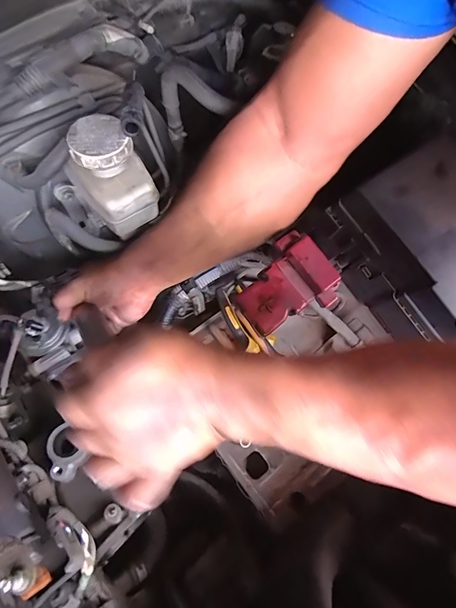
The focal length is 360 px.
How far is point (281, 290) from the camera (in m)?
0.343
